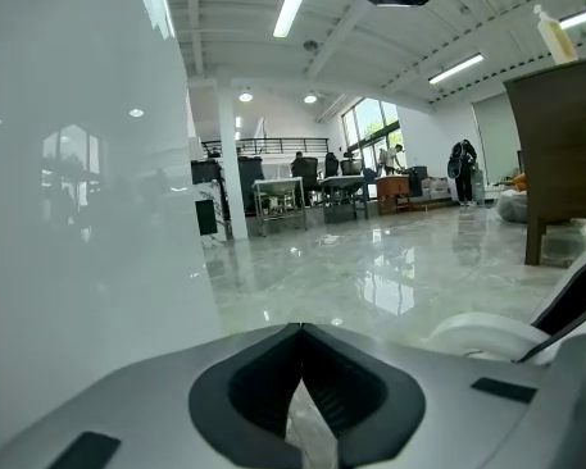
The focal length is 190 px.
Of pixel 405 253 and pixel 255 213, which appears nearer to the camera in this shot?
pixel 405 253

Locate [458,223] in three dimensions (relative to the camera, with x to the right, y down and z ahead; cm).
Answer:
(170.4, -10.0, 163.2)

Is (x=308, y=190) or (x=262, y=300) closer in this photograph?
(x=262, y=300)

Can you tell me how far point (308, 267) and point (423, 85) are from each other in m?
5.04

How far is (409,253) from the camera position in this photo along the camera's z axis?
0.99 metres

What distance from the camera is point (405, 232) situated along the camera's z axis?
160.8cm

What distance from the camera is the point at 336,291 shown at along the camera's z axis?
2.229 feet

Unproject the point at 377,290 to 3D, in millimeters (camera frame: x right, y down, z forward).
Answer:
(293, 196, 631)

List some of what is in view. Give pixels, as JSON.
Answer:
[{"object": "dark wooden cabinet", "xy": [558, 142]}, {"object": "bottle", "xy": [553, 32]}]

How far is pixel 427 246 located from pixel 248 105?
20.385ft

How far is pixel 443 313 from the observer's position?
0.42 meters

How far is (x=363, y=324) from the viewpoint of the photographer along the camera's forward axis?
17.97 inches

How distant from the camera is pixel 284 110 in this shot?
541.7 cm

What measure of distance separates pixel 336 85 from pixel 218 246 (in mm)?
3605

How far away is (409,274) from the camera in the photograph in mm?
708

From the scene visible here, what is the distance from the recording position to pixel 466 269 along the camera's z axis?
0.62m

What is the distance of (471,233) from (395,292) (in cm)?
117.4

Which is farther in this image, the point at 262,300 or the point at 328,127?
the point at 328,127
